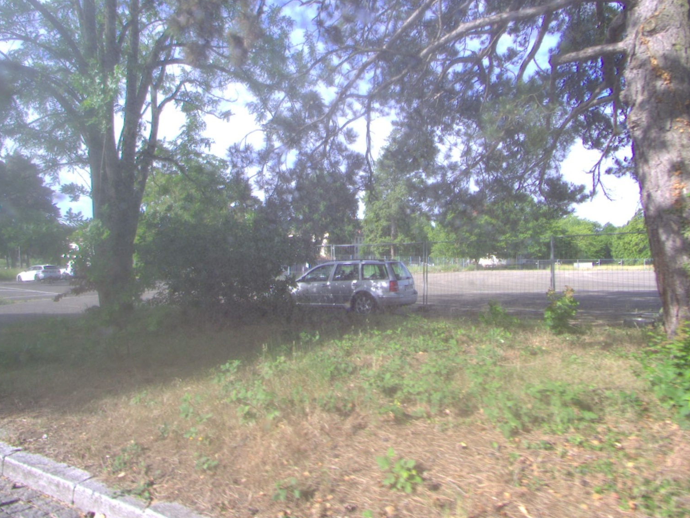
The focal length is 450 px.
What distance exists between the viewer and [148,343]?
737 cm

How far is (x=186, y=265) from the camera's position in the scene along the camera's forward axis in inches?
322

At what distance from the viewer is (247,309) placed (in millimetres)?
9420

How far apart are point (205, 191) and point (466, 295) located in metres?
12.1

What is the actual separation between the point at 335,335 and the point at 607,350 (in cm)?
408

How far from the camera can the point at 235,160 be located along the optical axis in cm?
809

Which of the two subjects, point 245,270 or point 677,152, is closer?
point 677,152

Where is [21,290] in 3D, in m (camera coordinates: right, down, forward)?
(-17.08, 1.57, 23.22)

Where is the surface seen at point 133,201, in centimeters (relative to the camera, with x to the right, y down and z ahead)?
(-426, -110, 889)

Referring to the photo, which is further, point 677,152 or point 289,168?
point 289,168

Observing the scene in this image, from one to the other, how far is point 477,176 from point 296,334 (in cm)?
757

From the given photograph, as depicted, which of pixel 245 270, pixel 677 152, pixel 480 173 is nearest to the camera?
pixel 677 152

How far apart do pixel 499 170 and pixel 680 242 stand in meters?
7.92

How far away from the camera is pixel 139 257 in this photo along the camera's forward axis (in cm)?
930

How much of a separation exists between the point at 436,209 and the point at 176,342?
8.78 metres

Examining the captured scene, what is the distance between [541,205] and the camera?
39.6 feet

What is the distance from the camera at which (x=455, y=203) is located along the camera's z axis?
1202cm

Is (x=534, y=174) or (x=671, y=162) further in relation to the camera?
(x=534, y=174)

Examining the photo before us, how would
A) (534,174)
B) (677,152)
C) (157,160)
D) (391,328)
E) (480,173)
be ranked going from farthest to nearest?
(480,173)
(534,174)
(157,160)
(391,328)
(677,152)

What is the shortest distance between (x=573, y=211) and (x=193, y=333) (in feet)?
33.4

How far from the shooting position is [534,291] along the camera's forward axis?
21.6m

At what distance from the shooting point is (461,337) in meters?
6.92

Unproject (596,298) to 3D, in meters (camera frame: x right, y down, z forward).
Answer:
(9.64, 1.47, 17.50)
